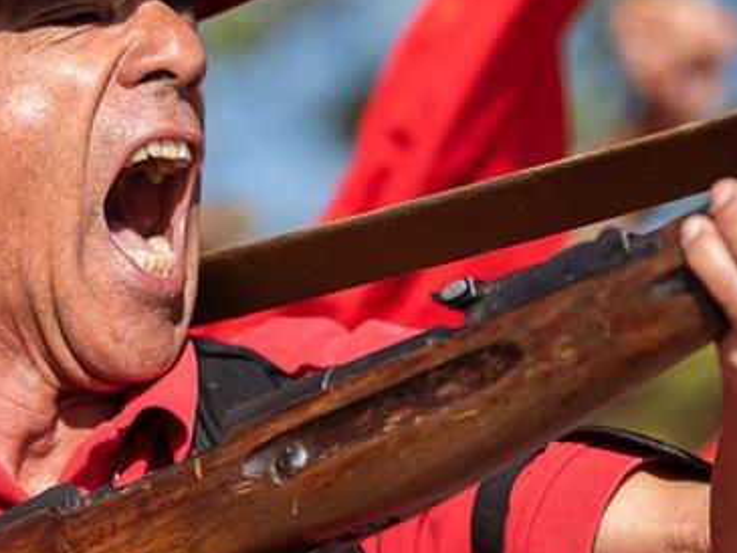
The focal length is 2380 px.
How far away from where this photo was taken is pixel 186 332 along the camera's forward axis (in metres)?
3.12

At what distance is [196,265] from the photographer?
3177 millimetres

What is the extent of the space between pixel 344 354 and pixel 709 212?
0.91 metres

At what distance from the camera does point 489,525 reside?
2.84 m

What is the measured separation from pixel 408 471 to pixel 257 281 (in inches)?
31.5

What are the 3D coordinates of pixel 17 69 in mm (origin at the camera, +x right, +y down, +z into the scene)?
(-460, -271, 3102)

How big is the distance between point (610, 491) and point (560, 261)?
49 centimetres

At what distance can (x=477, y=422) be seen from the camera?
2.37 m

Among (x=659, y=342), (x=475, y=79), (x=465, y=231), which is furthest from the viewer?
(x=475, y=79)

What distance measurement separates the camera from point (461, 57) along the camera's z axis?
3.95 meters

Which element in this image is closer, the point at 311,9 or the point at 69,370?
the point at 69,370

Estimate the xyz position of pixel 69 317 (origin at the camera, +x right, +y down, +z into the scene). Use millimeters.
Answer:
(-384, 53, 3041)

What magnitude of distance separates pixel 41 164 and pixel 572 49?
924 centimetres

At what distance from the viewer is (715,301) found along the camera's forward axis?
2275mm

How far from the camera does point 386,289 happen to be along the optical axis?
3.75 meters

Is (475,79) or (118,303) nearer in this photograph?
(118,303)

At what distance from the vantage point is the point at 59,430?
10.4 feet

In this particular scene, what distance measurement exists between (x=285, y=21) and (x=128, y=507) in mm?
10927

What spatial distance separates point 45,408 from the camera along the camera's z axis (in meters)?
3.15

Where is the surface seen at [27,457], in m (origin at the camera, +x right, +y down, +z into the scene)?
(-0.46, 0.24, 3.15)

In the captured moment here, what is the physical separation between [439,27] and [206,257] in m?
0.95

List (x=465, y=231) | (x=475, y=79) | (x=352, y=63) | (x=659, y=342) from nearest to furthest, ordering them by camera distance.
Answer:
(x=659, y=342)
(x=465, y=231)
(x=475, y=79)
(x=352, y=63)
